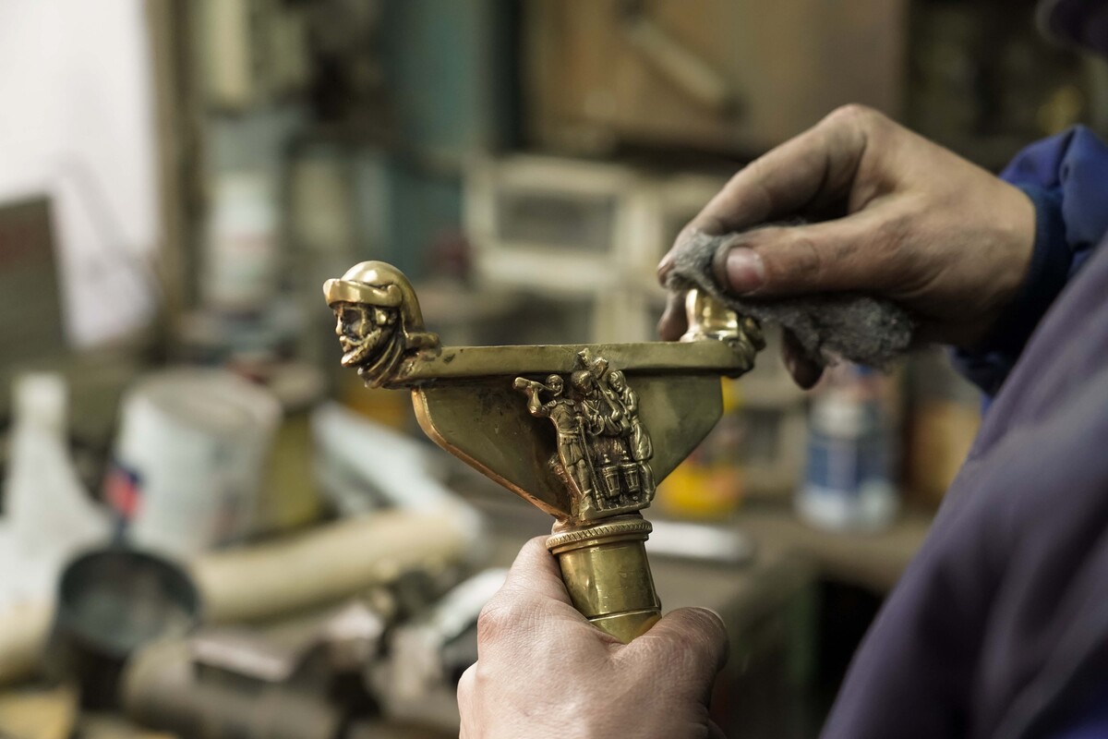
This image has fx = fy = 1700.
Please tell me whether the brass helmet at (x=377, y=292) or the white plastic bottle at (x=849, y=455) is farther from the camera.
the white plastic bottle
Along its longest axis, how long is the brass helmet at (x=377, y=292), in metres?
0.038m
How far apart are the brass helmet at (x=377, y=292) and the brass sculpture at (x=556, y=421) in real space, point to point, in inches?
3.6in
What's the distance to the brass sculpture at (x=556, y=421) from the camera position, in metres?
0.683m
